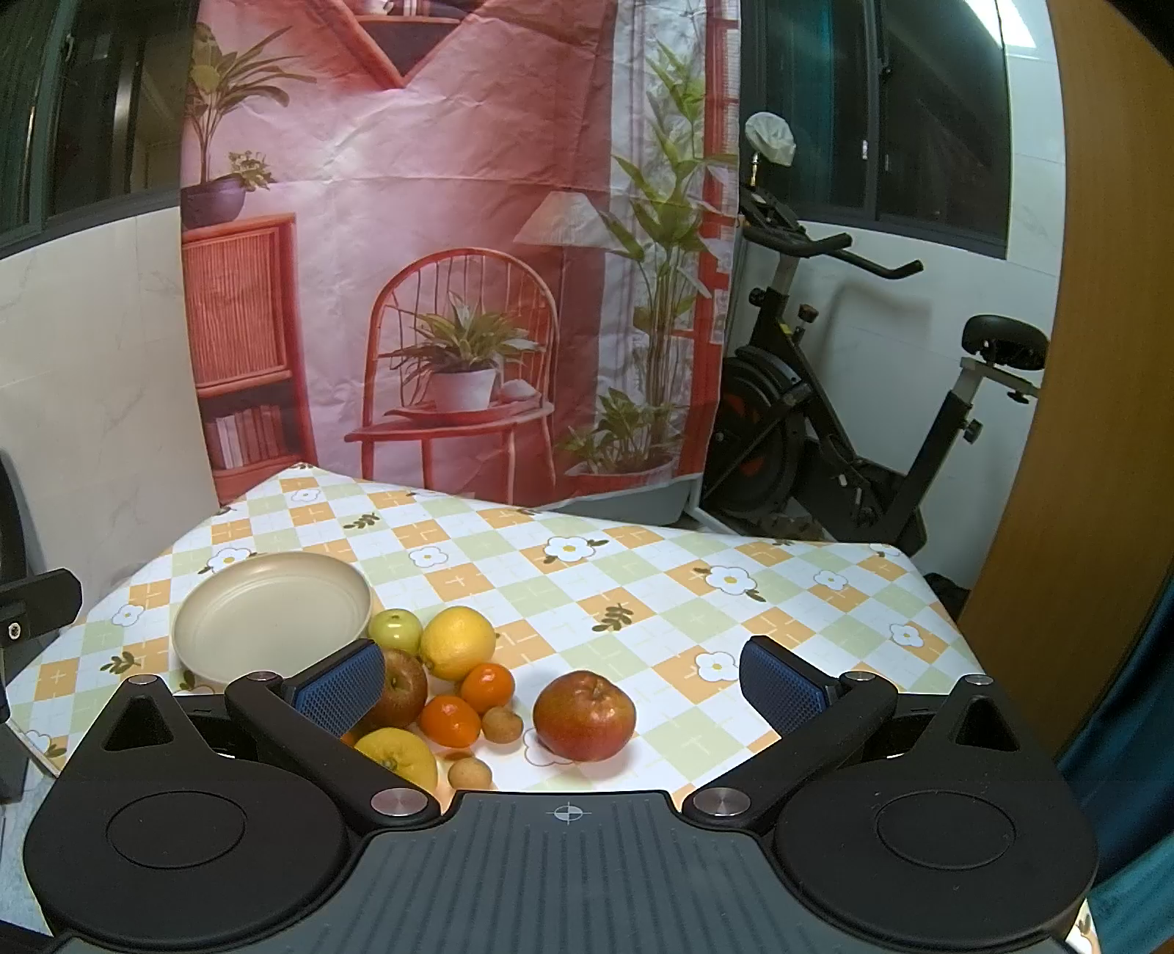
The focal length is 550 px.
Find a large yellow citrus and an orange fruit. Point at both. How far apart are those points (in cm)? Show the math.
Large yellow citrus: at (458, 637), depth ≈ 40.3 cm
Orange fruit: at (486, 687), depth ≈ 38.2 cm
Difference in the image plane ≈ 4.0 cm
Depth difference = 40.3 - 38.2 = 2.1 cm
Straight-line distance = sqrt(difference in the image plane^2 + depth difference^2) = sqrt(4.0^2 + 2.1^2) = 4.5 cm
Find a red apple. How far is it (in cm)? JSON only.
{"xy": [585, 717], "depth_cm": 33.4}
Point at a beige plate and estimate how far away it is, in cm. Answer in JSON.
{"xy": [271, 610], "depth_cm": 46.6}
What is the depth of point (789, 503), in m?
1.485
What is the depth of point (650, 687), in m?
0.422
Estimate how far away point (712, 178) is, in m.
1.136
